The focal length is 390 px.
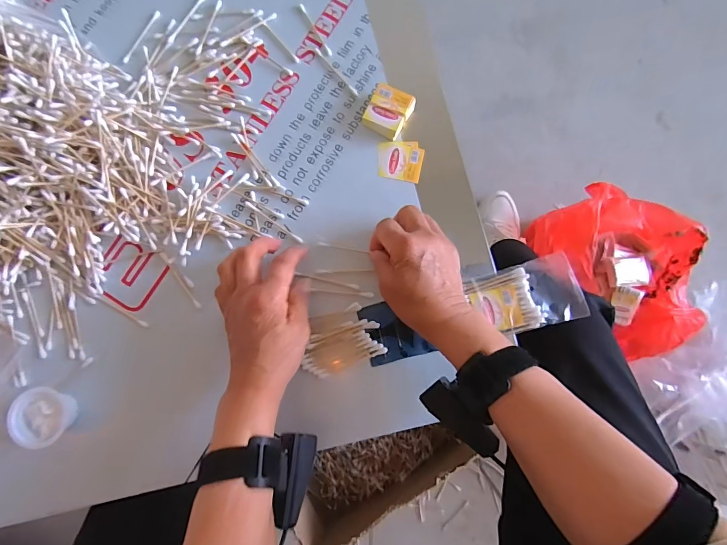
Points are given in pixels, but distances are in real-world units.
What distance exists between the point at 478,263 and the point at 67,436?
436mm

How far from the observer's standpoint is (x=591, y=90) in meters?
0.917

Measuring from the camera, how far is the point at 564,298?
0.375m

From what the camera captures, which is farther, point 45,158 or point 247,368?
point 45,158

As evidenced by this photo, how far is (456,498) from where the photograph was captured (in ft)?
2.545

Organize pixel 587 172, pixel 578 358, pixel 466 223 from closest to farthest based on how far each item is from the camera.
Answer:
pixel 578 358 → pixel 466 223 → pixel 587 172

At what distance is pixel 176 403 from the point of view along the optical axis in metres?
0.392

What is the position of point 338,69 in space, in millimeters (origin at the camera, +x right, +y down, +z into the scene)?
(-28, -227, 438)

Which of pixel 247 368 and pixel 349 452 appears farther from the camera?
pixel 349 452

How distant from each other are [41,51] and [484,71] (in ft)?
2.891

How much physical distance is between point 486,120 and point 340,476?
0.859 m

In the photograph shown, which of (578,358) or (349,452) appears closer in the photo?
(578,358)

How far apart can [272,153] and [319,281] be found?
0.152 metres

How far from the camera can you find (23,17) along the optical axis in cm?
37.7

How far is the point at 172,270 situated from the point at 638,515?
1.385 ft

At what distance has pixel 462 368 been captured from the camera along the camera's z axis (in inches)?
12.18

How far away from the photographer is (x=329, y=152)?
16.73 inches

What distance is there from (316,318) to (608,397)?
0.274 meters

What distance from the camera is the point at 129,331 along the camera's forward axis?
0.398 metres

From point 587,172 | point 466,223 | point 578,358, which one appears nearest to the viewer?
point 578,358

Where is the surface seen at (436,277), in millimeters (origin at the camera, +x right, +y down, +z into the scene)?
(63, 4, 334)

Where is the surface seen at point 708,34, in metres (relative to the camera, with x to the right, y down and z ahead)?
(0.816, -0.564, 0.925)

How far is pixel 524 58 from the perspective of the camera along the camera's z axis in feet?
3.115
